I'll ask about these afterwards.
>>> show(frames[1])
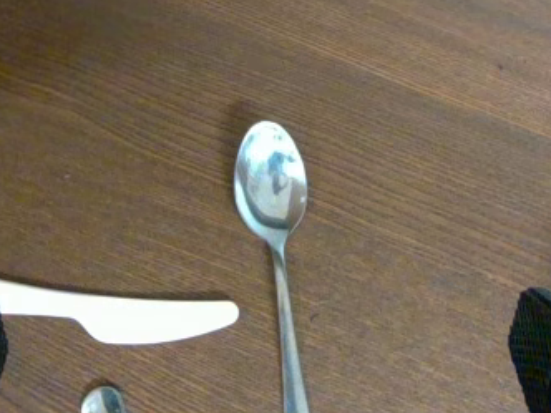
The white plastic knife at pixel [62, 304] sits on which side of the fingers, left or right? left
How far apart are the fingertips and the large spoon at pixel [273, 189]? ~20.1 centimetres
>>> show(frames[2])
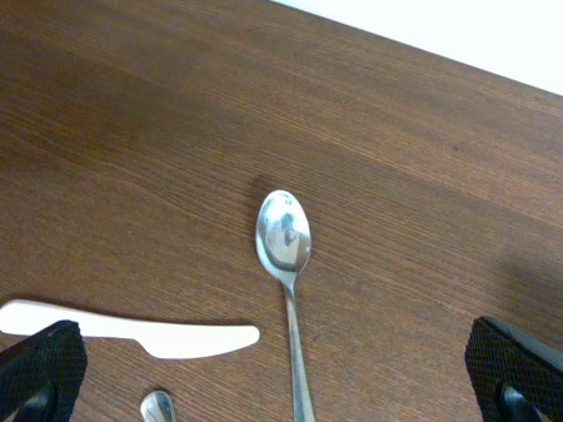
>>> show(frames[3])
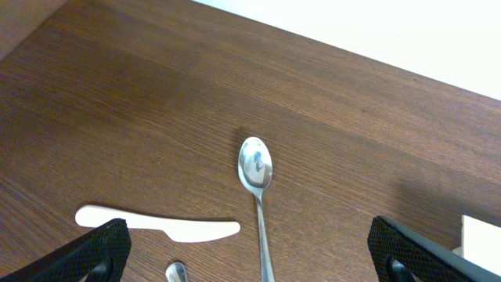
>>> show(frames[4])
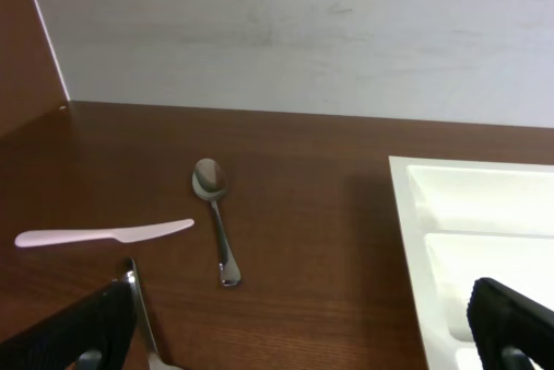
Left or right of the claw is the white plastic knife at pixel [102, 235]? left
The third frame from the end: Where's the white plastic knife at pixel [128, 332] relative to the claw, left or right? left
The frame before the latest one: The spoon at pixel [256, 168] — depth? ~29.6 centimetres
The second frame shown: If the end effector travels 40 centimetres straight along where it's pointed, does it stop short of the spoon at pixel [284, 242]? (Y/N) N
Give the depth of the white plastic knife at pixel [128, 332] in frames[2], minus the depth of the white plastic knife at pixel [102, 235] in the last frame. -8.6 centimetres
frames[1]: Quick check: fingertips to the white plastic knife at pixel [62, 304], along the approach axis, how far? ~13.9 centimetres
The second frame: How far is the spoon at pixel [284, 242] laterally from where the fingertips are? right: 0.4 centimetres
